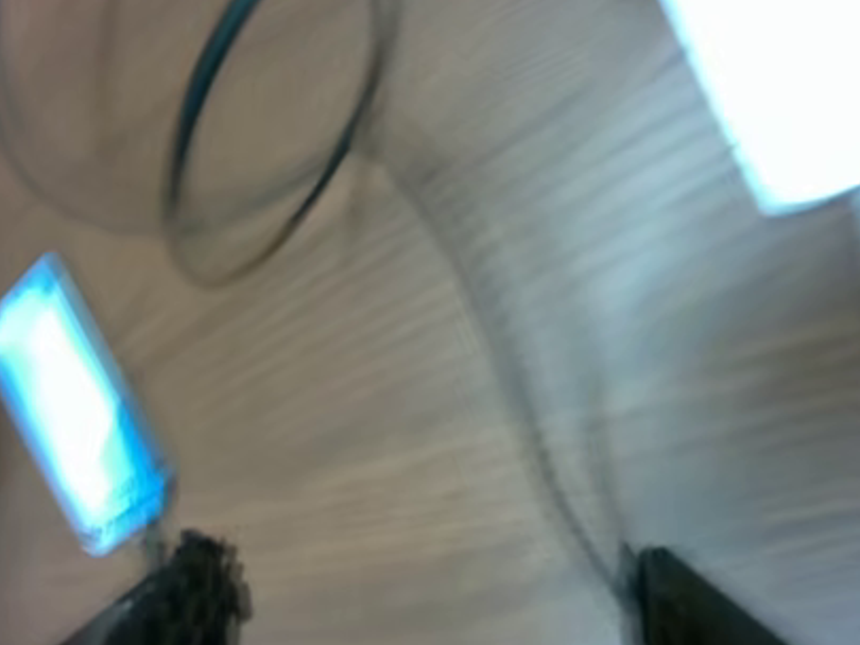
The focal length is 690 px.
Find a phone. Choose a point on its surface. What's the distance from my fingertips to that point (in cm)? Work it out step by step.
Where the fingertips would meet: pixel (444, 579), depth ≈ 9.5 cm
Phone: pixel (43, 351), depth ≈ 41.7 cm
Forward = object depth − fingertip depth = 41.7 − 9.5 = 32.2 cm
Right of the fingertips ≈ -24.4 cm
Down from the fingertips ≈ -1.9 cm
Total distance = √(forward² + right² + down²) = √(32.2² + (-24.4)² + (-1.9)²) = 40.4 cm
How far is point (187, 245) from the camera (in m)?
0.371
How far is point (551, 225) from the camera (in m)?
0.291
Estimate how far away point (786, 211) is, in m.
0.255
